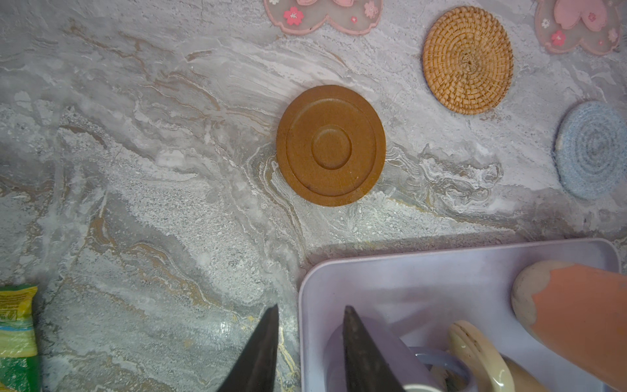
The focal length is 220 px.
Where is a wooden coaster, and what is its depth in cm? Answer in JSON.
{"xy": [329, 134], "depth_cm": 21.7}
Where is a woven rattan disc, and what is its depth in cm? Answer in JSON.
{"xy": [467, 53], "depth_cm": 23.8}
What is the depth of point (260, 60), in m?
0.212
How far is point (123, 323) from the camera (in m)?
0.199
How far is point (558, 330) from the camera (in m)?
0.204
